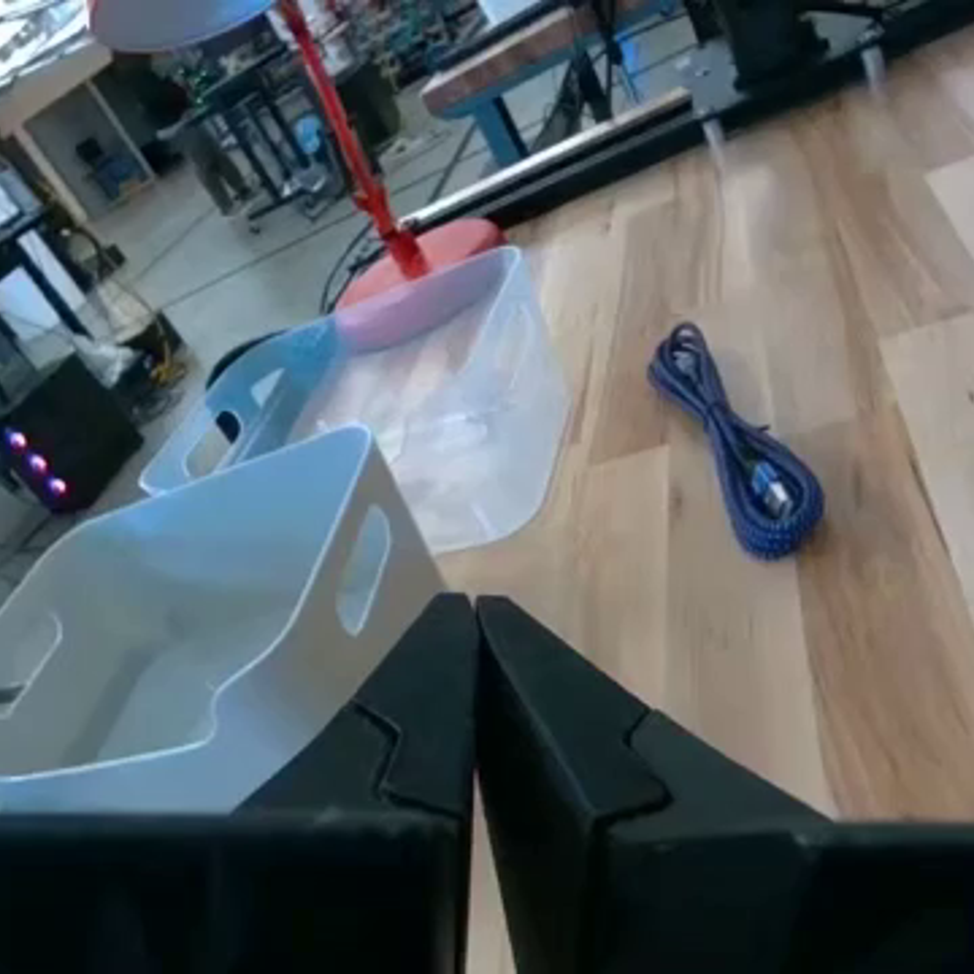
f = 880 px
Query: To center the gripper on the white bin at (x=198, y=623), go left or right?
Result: Left.
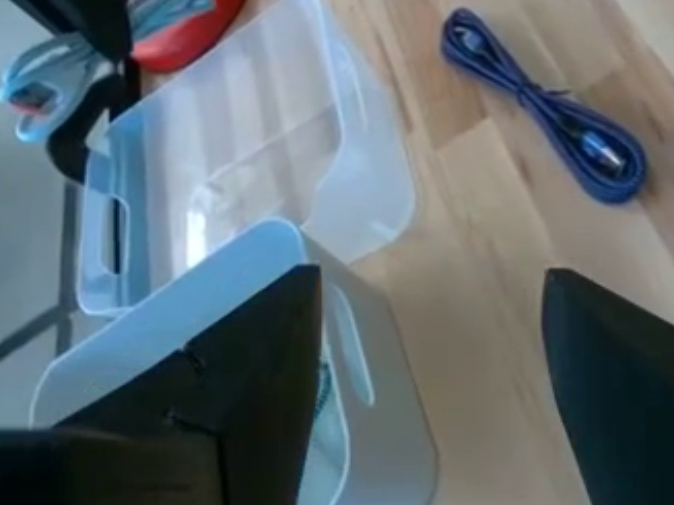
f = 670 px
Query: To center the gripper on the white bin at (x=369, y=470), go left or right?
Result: Left.
